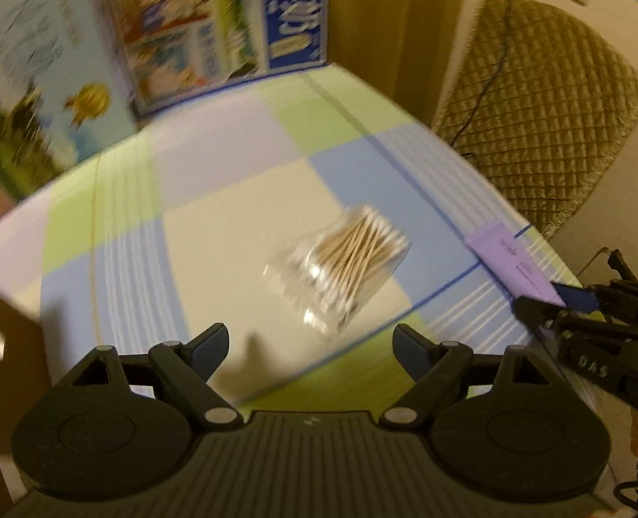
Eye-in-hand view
Is the surface at (116, 310) in front of the surface at (269, 63), as seen from the camera? Answer yes or no.
Answer:
Yes
What is the distance between the camera and the surface at (445, 169)?
Answer:
It's 11.1 inches away.
Determine whether the surface at (230, 360) is located at a distance greater than 10 inches from the camera. Answer yes or no.
Answer:
No
Estimate how far from the lens the surface at (460, 223) is.
Answer:
Roughly 9.7 inches.
The surface at (279, 265) vs the surface at (379, 188), which is nearer the lens?
Answer:
The surface at (279, 265) is the nearer one.
Distance, the surface at (230, 360) to the surface at (279, 265)?
Answer:
That's roughly 3.0 inches.
